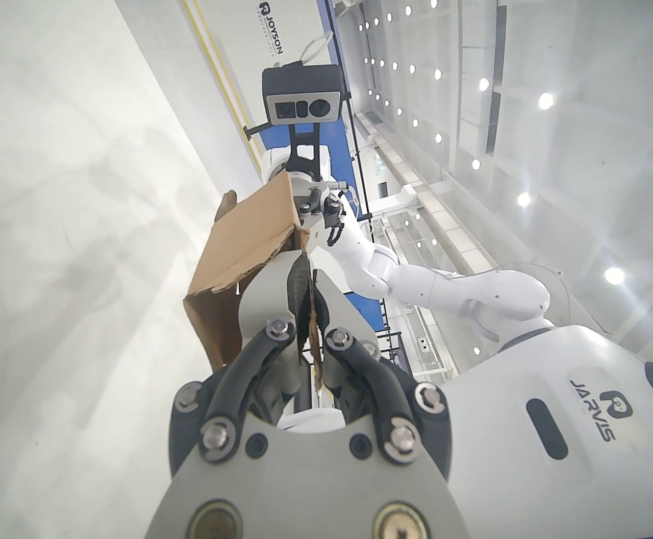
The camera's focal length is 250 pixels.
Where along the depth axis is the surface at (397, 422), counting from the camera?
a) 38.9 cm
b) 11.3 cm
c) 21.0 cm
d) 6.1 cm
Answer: d) 6.1 cm
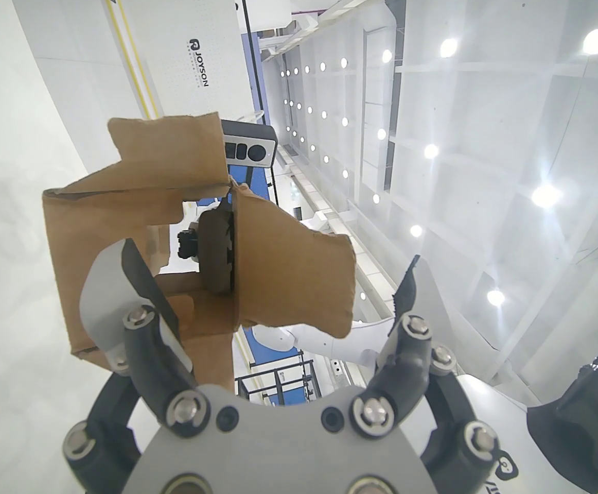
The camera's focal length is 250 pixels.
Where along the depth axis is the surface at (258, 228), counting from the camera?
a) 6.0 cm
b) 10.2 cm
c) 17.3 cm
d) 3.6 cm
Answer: b) 10.2 cm
